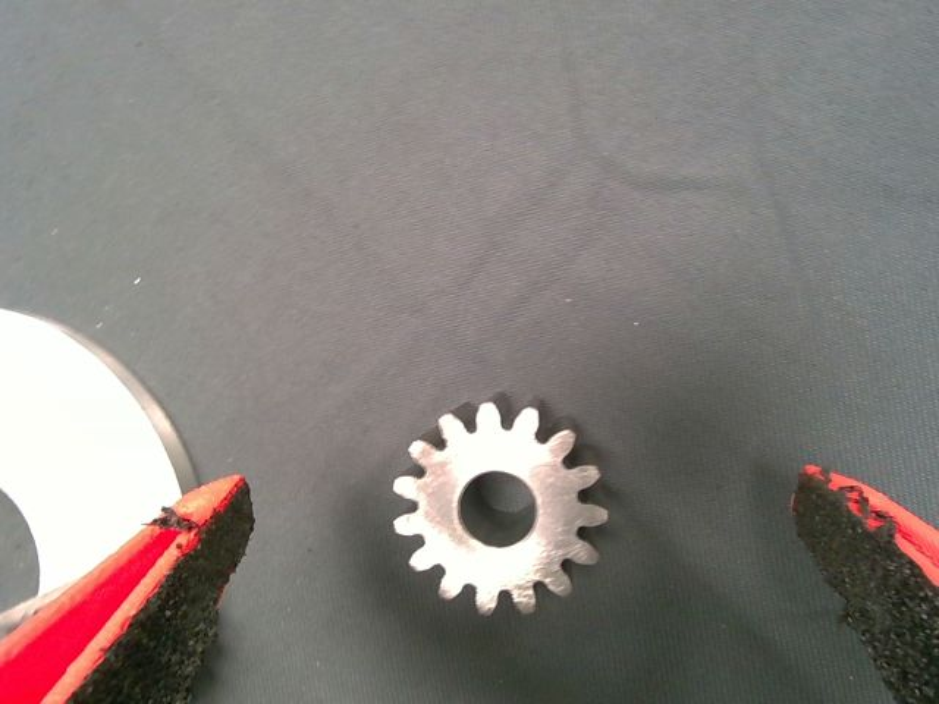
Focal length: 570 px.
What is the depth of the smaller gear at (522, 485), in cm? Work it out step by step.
Physical span ≈ 3.8 cm
Edge pixels: (440, 568), (574, 434)
Span in the image = √((574 − 440)² + (568 − 434)²) = 190 px
Distance from the camera = focal length × physical span ÷ span in the image = 570 × 3.8 ÷ 190 = 11.4 cm
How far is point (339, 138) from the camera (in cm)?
13.6
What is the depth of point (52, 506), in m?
0.145
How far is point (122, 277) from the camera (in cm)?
14.6
